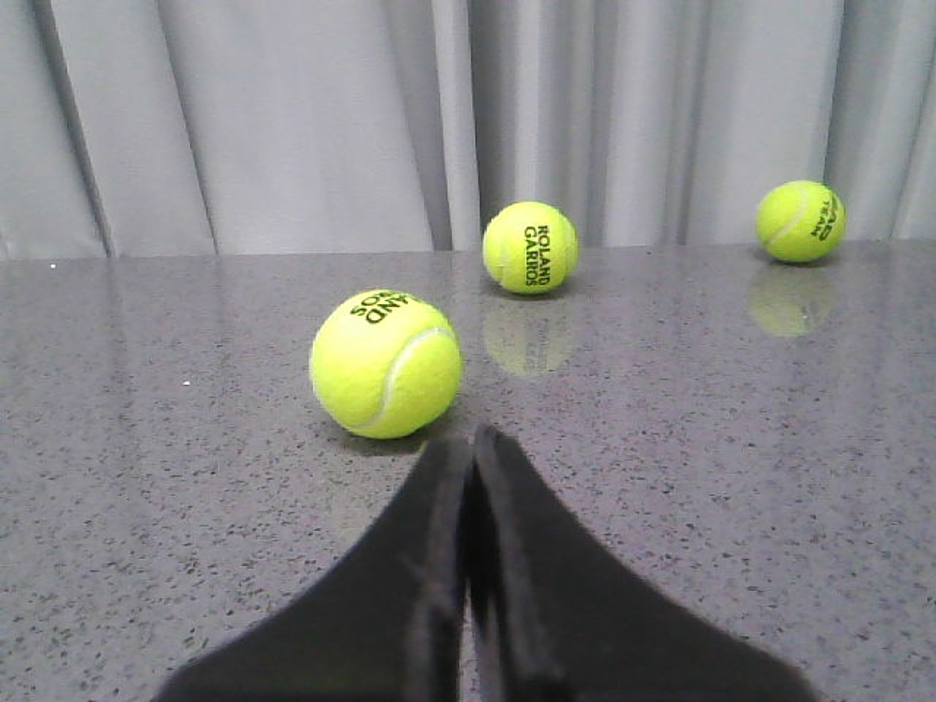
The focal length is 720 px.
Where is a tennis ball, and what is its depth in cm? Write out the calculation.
Position in the image: (385, 357)
Edges: (333, 311), (438, 415)
Size in pixels = √((438 − 333)² + (415 − 311)²) = 148 px
Physical size ≈ 6.6 cm
Distance = focal length × physical size / size in pixels = 720 × 6.6 / 148 = 32.1 cm
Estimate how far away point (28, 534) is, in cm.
27.5
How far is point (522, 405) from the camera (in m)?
0.363
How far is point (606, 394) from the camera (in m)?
0.373
